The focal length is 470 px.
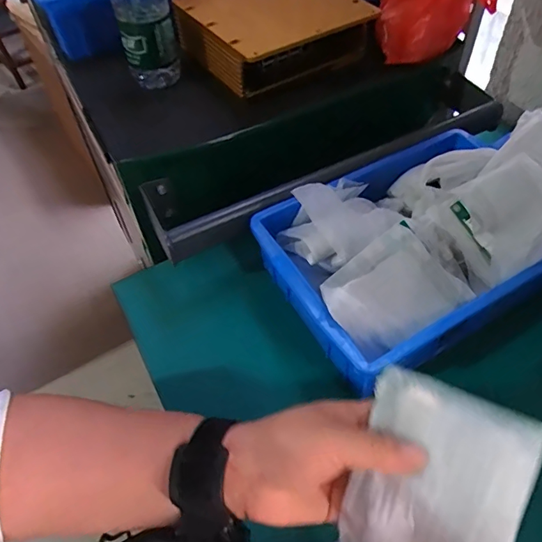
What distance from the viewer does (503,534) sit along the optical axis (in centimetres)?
25.7

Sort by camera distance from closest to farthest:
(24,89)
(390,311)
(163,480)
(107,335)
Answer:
(163,480) < (390,311) < (107,335) < (24,89)

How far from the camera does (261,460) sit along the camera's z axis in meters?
0.286

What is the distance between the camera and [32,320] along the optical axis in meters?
1.483

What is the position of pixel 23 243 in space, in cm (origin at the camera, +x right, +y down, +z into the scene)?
(-81.3, -9.3, 158.7)

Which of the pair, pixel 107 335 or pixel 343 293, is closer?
pixel 343 293

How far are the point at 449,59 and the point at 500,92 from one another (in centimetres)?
12.6

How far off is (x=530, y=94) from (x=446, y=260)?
0.359 m

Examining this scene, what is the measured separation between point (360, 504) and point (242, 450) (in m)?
0.078

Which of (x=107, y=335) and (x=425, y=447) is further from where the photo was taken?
(x=107, y=335)

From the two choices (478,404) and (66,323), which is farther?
(66,323)

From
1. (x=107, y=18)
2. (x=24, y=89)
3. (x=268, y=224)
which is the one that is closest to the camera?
(x=268, y=224)

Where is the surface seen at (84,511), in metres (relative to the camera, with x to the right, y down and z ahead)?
(-0.120, 0.155, 0.323)

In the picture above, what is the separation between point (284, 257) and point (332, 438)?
7.30 inches

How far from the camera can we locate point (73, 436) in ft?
1.058

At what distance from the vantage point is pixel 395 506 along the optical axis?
282 mm

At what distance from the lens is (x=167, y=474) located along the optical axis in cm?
30.3

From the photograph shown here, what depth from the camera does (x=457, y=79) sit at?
1.988ft

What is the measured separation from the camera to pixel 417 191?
469 mm

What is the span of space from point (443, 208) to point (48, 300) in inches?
54.44

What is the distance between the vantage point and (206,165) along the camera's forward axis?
495 mm

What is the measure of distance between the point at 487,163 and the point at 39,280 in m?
1.438

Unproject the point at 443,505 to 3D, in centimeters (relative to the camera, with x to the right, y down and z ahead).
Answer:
(9.7, 13.0, 27.0)
